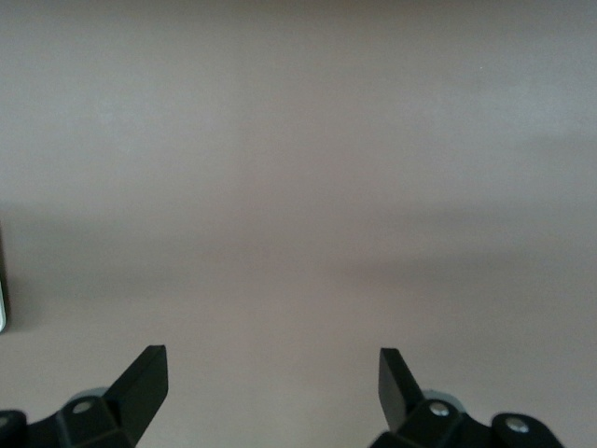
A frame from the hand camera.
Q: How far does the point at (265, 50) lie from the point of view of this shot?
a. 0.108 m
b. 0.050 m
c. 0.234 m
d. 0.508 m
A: d. 0.508 m
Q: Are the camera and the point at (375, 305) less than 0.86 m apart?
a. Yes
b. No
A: a. Yes
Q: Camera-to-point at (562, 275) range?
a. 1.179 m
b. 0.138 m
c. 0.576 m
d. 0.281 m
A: c. 0.576 m
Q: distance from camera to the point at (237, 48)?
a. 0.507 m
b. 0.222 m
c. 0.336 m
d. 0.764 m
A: a. 0.507 m
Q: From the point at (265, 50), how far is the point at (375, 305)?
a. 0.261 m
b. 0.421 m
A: b. 0.421 m
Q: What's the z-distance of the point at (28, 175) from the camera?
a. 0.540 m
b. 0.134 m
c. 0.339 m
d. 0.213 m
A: a. 0.540 m
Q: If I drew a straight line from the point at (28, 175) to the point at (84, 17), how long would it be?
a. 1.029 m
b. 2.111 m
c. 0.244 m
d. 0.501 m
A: c. 0.244 m
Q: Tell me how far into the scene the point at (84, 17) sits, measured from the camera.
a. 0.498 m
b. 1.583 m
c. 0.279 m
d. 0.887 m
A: a. 0.498 m
